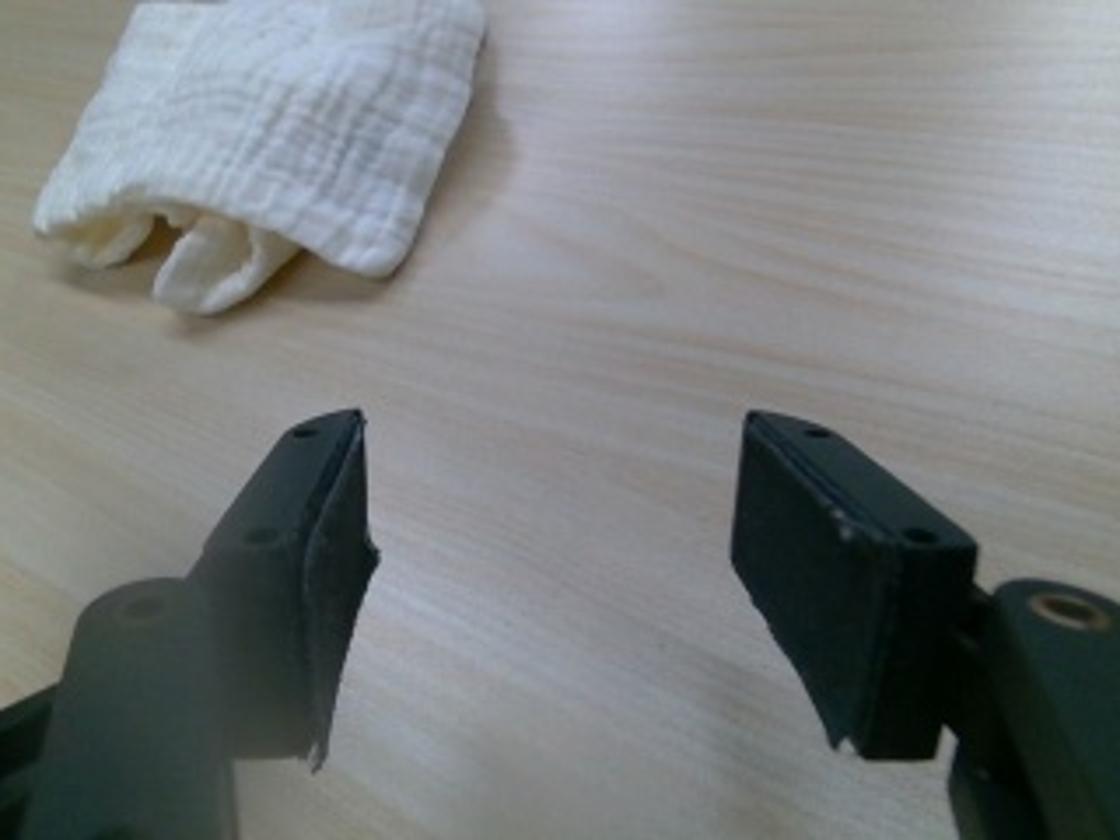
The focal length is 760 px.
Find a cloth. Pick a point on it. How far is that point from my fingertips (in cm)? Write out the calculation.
Where the fingertips would meet: pixel (545, 463), depth ≈ 11.2 cm
Cloth: pixel (267, 127), depth ≈ 21.2 cm
Ahead = object depth − fingertip depth = 21.2 − 11.2 = 10.0 cm
Right of the fingertips ≈ -7.0 cm
Down from the fingertips ≈ -8.8 cm
Total distance = √(ahead² + right² + down²) = √(10.0² + (-7.0)² + (-8.8)²) = 15.0 cm
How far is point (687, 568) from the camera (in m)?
0.143
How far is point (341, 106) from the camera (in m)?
0.218
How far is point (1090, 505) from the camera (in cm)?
13.6
